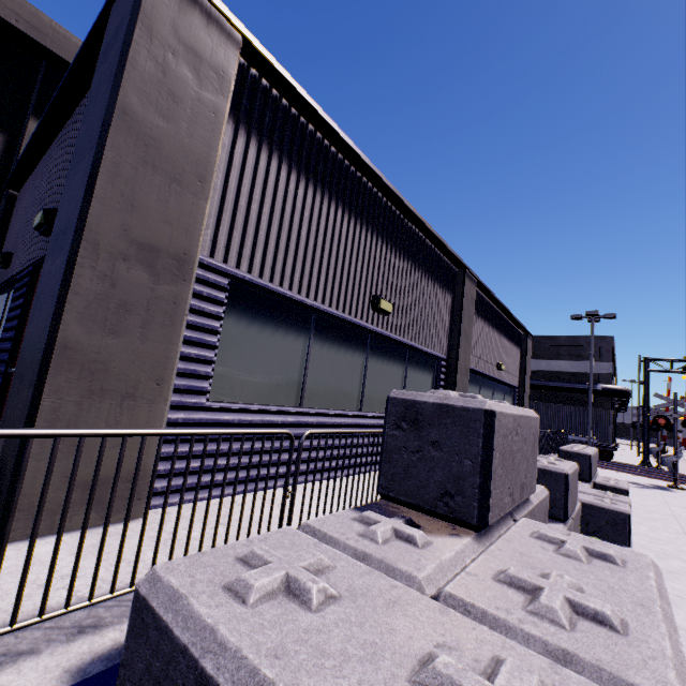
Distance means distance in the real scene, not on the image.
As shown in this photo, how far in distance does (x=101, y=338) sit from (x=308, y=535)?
222 centimetres

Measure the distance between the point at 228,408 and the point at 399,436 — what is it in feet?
6.56

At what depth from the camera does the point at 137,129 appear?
9.70 feet

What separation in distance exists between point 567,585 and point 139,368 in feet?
11.1

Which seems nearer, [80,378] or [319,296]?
[80,378]

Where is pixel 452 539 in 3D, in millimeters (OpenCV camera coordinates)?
(768, 1375, 2398)

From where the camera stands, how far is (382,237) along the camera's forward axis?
250 inches

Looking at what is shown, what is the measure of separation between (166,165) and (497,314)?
11.6 metres

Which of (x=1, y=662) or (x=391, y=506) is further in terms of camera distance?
(x=391, y=506)

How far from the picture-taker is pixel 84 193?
8.89 ft

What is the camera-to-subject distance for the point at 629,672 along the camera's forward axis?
132 centimetres

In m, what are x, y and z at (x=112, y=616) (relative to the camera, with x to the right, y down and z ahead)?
(-1.24, 1.47, 1.84)

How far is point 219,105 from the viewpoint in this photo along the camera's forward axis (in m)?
3.54

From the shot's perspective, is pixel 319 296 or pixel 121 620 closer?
pixel 121 620

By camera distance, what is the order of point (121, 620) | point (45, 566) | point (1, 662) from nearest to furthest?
point (1, 662) < point (121, 620) < point (45, 566)

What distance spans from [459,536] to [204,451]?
188 centimetres

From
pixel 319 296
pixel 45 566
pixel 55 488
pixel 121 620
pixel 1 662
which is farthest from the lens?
pixel 319 296

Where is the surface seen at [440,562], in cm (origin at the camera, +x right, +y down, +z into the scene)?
(58, 130, 204)

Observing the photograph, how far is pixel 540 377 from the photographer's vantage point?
33.9 m

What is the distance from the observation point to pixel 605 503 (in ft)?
28.8

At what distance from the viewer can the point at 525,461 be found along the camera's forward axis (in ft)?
11.6

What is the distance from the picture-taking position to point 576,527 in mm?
7887

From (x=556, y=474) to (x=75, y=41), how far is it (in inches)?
593
